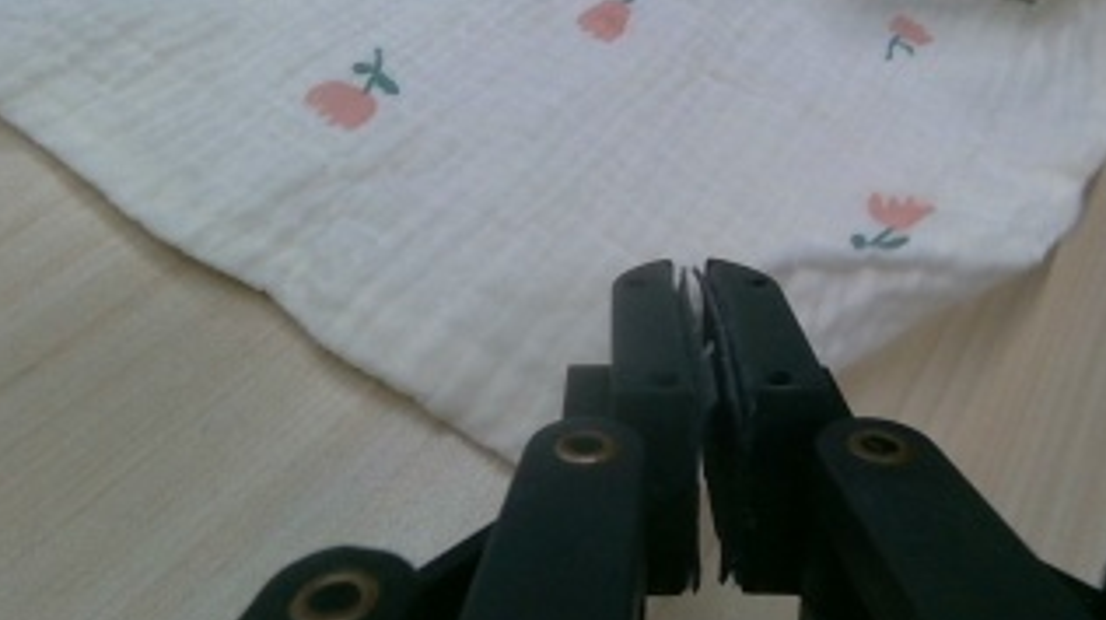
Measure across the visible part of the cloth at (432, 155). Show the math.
Actual size: about 25.3 cm
Edge pixels: (57, 155), (1104, 155)
Apparent size = 1104 - 57 = 1047 px
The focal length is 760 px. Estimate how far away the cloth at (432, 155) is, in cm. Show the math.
Distance from the camera = focal length * actual size / apparent size = 760 * 25.3 / 1047 = 18.4 cm
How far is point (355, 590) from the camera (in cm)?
5.8
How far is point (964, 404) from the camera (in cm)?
16.6
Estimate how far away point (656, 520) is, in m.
0.078
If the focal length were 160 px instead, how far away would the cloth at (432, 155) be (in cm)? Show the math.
Distance from the camera = focal length * actual size / apparent size = 160 * 25.3 / 1047 = 3.9 cm
